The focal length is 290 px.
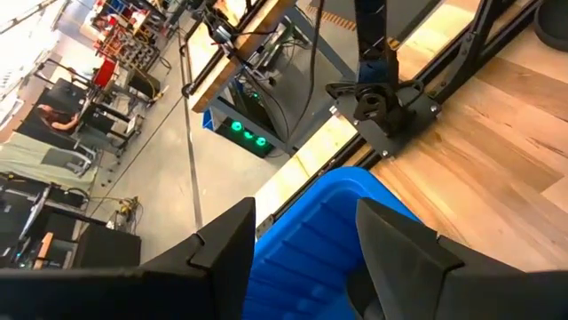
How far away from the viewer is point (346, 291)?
0.401 m

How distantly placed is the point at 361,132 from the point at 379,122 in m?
0.051

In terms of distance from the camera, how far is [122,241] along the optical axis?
3112 mm

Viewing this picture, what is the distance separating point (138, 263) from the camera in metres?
3.015

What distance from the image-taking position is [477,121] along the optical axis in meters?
0.437

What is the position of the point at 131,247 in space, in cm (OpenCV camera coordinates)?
(-169.0, 92.9, 312.5)

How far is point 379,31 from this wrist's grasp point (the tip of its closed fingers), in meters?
0.330

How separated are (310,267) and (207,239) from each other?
33.3 cm

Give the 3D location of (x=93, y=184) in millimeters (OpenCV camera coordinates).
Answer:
(-3274, 371, 4846)

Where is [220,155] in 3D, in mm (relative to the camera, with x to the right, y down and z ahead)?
(-654, -74, 2871)

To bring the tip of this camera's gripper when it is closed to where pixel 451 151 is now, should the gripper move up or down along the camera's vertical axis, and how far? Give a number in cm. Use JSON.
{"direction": "up", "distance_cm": 3.6}

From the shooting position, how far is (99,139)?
200.38 inches

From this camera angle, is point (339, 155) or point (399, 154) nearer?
point (399, 154)

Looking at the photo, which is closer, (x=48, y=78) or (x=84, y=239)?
(x=84, y=239)

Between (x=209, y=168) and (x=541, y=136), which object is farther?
(x=209, y=168)

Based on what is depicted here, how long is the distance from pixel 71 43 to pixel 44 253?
373.2 centimetres

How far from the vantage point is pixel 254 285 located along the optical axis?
35.4 centimetres

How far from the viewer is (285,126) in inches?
85.28

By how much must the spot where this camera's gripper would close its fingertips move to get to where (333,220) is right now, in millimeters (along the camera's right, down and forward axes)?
(46, 49, 232)

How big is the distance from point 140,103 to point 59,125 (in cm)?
144.5

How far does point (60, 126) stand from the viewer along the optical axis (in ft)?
15.350

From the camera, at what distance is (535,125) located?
1.252ft

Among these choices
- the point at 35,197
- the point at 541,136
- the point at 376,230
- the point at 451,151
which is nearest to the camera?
the point at 376,230

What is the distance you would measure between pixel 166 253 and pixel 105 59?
6241 millimetres

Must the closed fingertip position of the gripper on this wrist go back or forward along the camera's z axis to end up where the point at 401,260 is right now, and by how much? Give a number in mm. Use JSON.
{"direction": "back", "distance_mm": 35}

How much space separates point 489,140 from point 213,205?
2377mm

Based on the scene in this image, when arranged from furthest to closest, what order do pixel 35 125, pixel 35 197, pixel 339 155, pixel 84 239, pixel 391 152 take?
1. pixel 35 125
2. pixel 35 197
3. pixel 84 239
4. pixel 339 155
5. pixel 391 152
